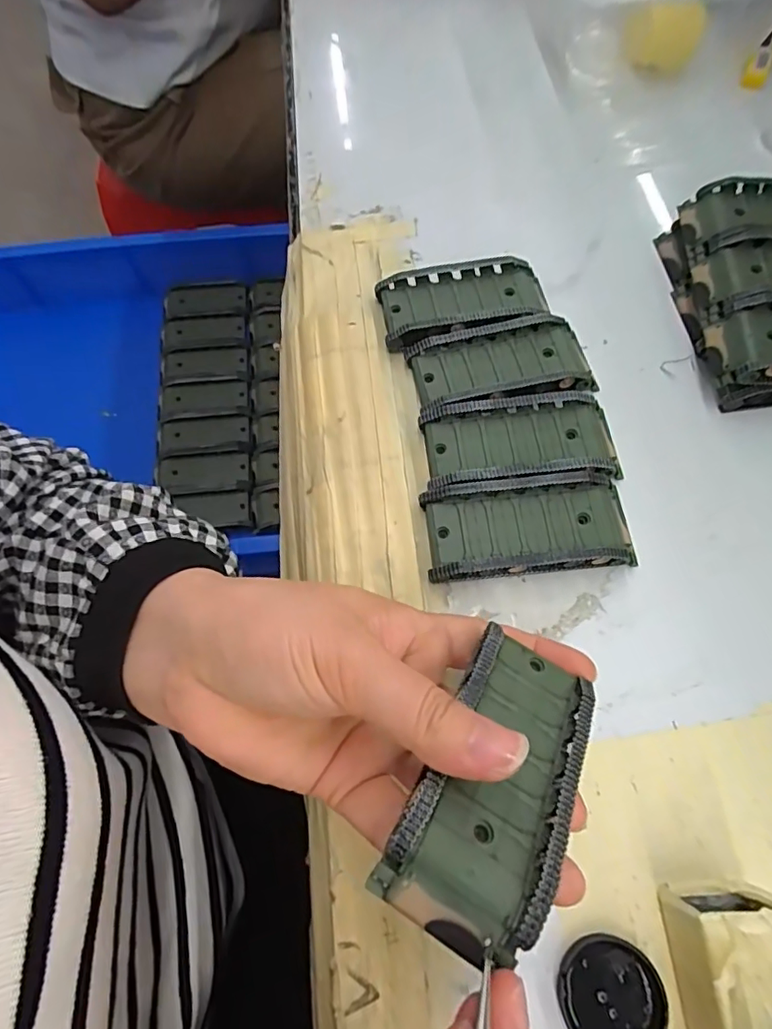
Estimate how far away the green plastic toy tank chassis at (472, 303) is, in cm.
30.8
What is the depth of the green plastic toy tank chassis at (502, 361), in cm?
29.1
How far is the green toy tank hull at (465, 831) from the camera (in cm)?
17.0
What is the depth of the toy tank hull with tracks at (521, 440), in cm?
27.1
